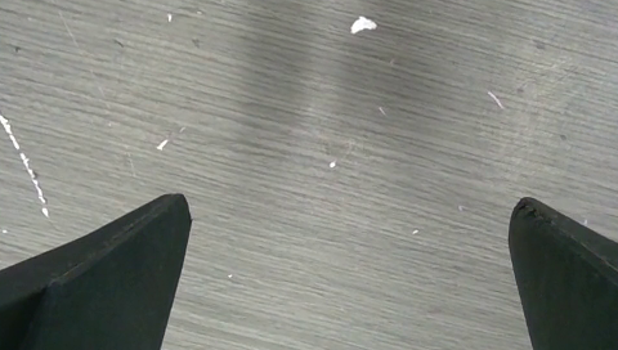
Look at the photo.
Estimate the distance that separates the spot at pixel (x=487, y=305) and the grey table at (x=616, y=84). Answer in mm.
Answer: 117 mm
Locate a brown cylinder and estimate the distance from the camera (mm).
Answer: I can't find the brown cylinder in this picture.
